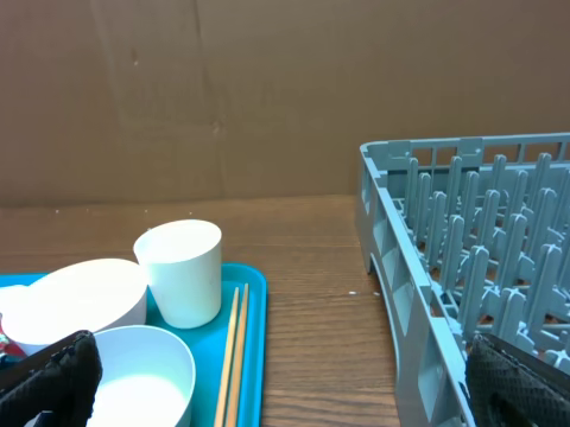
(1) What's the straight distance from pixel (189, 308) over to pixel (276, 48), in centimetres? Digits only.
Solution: 37.9
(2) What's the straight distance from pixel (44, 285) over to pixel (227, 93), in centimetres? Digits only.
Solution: 35.3
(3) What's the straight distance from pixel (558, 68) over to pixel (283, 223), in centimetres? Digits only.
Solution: 44.0
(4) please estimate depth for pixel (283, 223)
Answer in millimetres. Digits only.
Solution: 553
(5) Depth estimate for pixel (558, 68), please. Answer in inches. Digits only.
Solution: 21.0
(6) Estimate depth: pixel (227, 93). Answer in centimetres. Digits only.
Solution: 56.9
